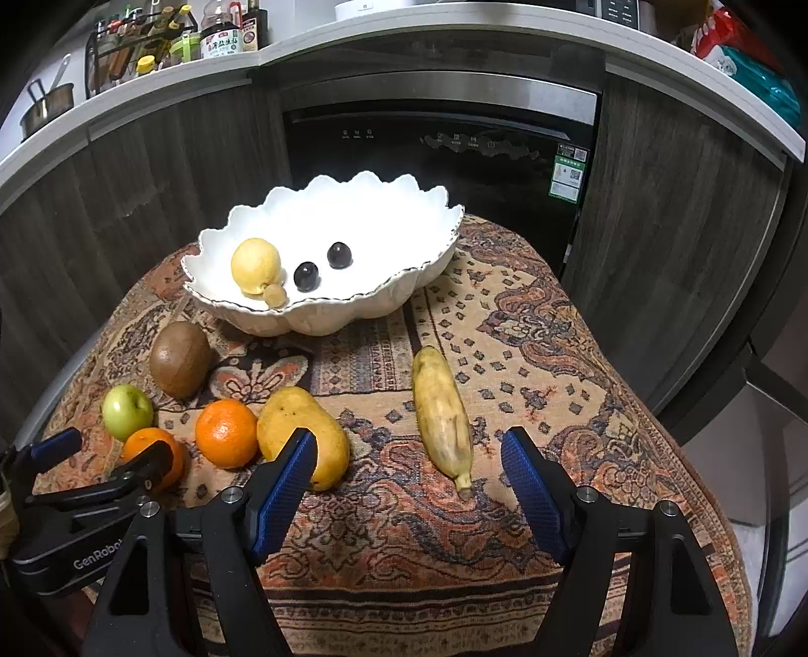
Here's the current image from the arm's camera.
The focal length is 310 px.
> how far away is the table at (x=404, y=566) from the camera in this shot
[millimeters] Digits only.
136
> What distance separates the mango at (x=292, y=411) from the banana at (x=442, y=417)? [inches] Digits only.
3.5
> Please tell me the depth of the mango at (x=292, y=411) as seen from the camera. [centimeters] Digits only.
17.3
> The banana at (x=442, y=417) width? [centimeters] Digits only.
3.0
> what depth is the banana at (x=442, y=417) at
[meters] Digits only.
0.177
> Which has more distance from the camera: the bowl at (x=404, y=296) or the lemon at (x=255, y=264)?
lemon
